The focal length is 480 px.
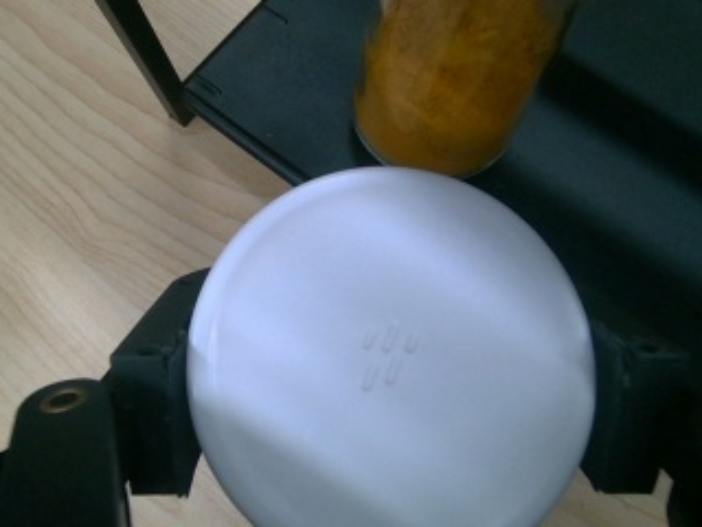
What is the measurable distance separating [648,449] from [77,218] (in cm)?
21.7

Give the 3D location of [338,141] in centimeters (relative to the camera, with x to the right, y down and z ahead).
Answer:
(-0.5, -5.2, 20.3)

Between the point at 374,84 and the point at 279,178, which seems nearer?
the point at 374,84

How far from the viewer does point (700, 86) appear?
21.8cm

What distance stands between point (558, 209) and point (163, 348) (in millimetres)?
178

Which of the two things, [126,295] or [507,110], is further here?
[126,295]

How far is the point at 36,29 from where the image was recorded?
0.744 feet

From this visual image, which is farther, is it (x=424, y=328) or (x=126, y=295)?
(x=126, y=295)

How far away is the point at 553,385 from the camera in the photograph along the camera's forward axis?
0.190 feet

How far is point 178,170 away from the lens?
21.2 cm

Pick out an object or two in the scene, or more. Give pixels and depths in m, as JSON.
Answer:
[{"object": "round white lid", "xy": [391, 352], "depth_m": 0.058}]

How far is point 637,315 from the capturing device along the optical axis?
192mm

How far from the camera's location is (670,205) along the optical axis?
20.4 centimetres

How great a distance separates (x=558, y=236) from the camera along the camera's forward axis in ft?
0.650

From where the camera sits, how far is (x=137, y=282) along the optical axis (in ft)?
0.654

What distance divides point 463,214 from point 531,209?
15.1 centimetres

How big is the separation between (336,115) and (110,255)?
11.6cm

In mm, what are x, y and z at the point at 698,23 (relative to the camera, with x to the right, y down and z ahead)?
(158, -110, 226)
